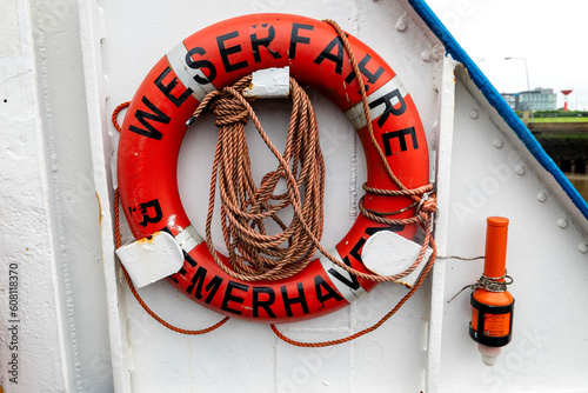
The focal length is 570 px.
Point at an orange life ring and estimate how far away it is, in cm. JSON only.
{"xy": [221, 71], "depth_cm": 130.0}
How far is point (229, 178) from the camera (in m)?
1.33
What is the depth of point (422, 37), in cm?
138.6
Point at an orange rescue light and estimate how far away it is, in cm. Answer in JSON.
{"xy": [493, 295], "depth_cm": 138.9}
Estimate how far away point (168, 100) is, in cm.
131.3
